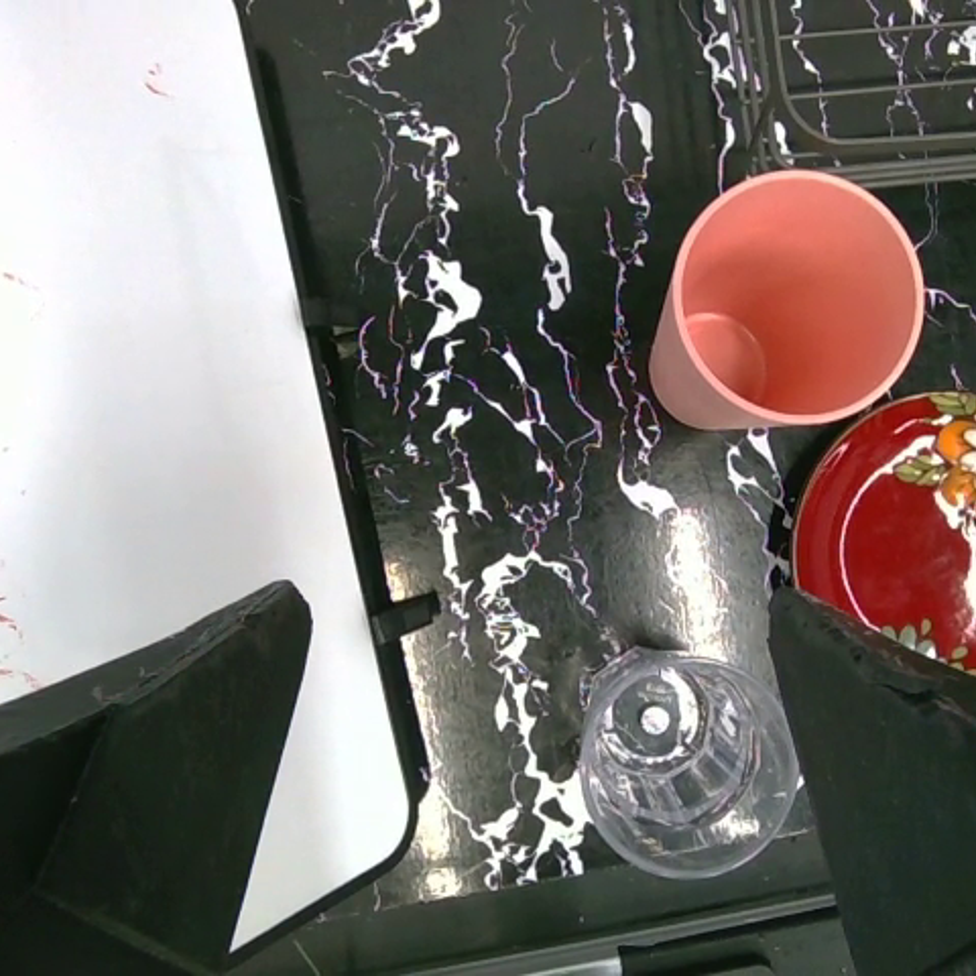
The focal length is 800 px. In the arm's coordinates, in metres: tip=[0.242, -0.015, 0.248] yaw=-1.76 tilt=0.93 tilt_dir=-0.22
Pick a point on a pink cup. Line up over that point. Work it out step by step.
Pink cup: pixel (794, 295)
Spot straight below the gripper: (524, 566)
Gap right in the picture ≈ 0.114 m
Gap up in the picture ≈ 0.119 m
Picture right, in the arm's axes = (cos(yaw), sin(yaw)) = (cos(-1.76), sin(-1.76)) = (-0.188, -0.982)
Picture up, in the arm's axes = (-sin(yaw), cos(yaw)) = (0.982, -0.188)
Move = gap right × picture right + gap up × picture up = 0.114 × (-0.188, -0.982) + 0.119 × (0.982, -0.188) = (0.095, -0.134) m
Target = tip + move = (0.242, -0.015) + (0.095, -0.134) = (0.337, -0.149) m
Distance to move = √(0.095² + (-0.134)²) = 0.164 m
Lined up before the move (within 0.02 m)? 0.164 ≥ 0.02, so no
